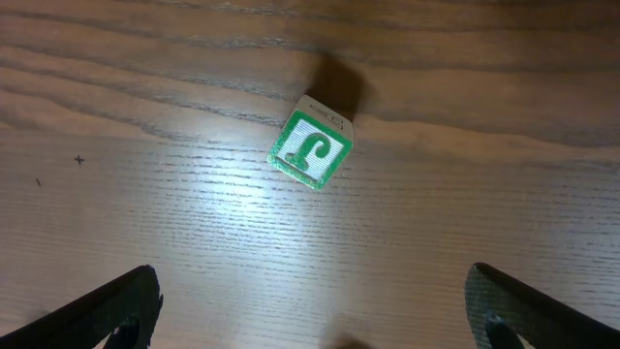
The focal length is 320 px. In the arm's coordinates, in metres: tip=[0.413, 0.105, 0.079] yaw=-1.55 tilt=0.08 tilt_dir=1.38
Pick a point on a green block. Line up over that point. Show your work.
Green block: pixel (310, 148)
Going straight down, the gripper lands at: (317, 196)
Offset right in the image ≈ -0.004 m
Offset up in the image ≈ 0.024 m
Image right, in the arm's axes = (cos(yaw), sin(yaw)) = (cos(-1.55), sin(-1.55)) = (0.021, -1.000)
Image up, in the arm's axes = (-sin(yaw), cos(yaw)) = (1.000, 0.021)
Move = offset right * image right + offset up * image up = -0.004 * (0.021, -1.000) + 0.024 * (1.000, 0.021) = (0.024, 0.005) m
Goal = tip + move = (0.413, 0.105) + (0.024, 0.005) = (0.437, 0.110) m
Distance to move = sqrt(0.024^2 + 0.005^2) = 0.025 m
Lined up to begin with (within 0.02 m)? 0.025 >= 0.02, so no
